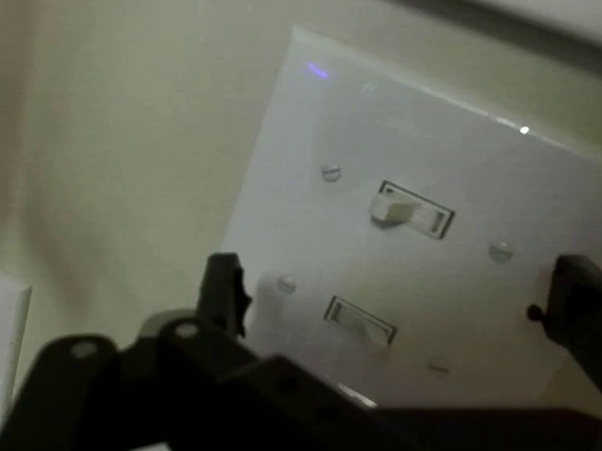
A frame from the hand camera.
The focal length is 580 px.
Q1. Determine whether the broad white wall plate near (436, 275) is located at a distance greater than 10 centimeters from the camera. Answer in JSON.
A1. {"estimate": true}

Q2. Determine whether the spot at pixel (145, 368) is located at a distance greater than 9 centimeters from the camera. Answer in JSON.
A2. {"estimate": true}

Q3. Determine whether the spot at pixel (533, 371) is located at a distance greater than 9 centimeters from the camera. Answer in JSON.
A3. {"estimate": true}

